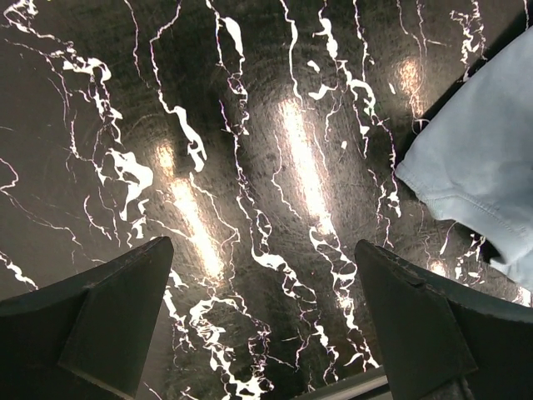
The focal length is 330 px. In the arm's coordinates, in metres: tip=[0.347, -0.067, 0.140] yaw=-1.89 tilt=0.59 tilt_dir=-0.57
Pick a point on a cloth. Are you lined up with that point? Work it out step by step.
Cloth: at (467, 166)
Going straight down, the gripper lands at: (239, 181)
Offset right in the image ≈ 0.198 m
Offset up in the image ≈ 0.014 m
Image right, in the arm's axes = (cos(yaw), sin(yaw)) = (cos(-1.89), sin(-1.89)) = (-0.314, -0.949)
Image up, in the arm's axes = (-sin(yaw), cos(yaw)) = (0.949, -0.314)
Move = offset right × image right + offset up × image up = 0.198 × (-0.314, -0.949) + 0.014 × (0.949, -0.314) = (-0.049, -0.192) m
Target = tip + move = (0.347, -0.067) + (-0.049, -0.192) = (0.298, -0.259) m
Length of the move = √((-0.049)² + (-0.192)²) = 0.198 m
Lined up (within 0.02 m)? 0.198 ≥ 0.02, so no
